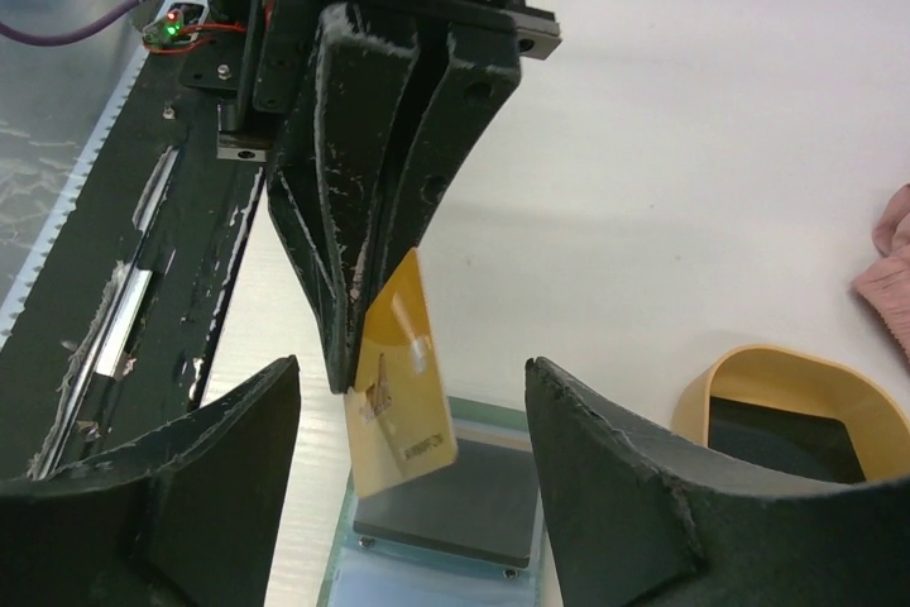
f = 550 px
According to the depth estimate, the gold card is 0.15 m from the camera.
